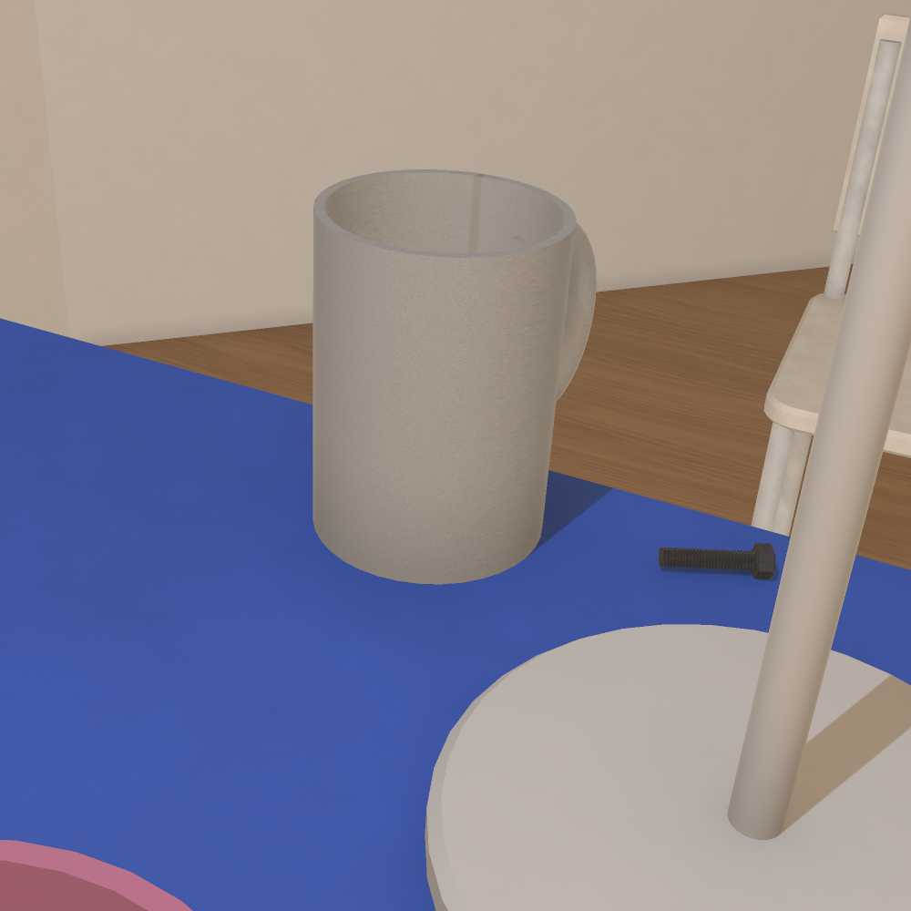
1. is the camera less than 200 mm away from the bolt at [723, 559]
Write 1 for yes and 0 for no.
0
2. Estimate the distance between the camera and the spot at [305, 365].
About 2559 mm.
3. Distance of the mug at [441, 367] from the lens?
About 329 mm.
